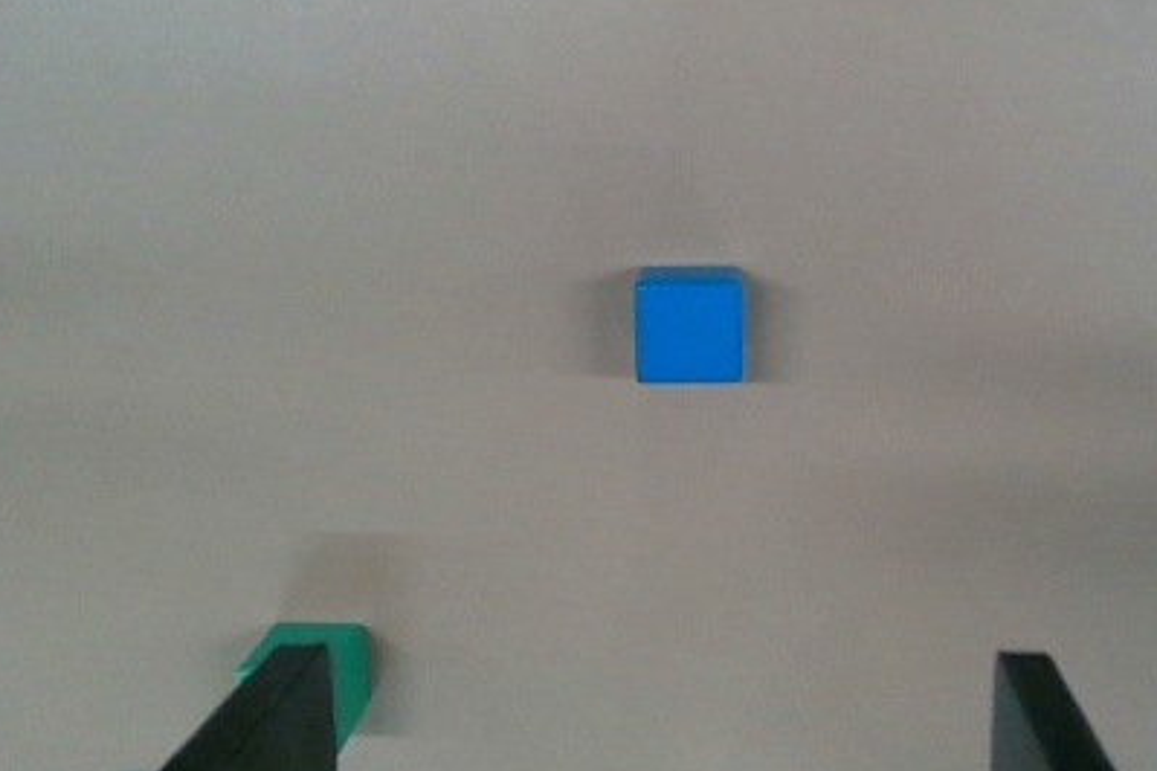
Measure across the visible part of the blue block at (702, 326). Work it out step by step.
Actual size ~ 5.2 cm
Opposite edges: (633, 326), (743, 326)
Size in pixels = 743 - 633 = 110 px
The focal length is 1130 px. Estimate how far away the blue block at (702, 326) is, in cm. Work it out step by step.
Distance = focal length * actual size / size in pixels = 1130 * 5.2 / 110 = 53.4 cm
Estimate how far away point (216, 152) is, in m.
0.559
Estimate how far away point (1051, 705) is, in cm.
12.8
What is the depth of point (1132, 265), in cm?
58.0
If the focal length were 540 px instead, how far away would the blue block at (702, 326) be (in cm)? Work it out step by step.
Distance = focal length * actual size / size in pixels = 540 * 5.2 / 110 = 25.5 cm
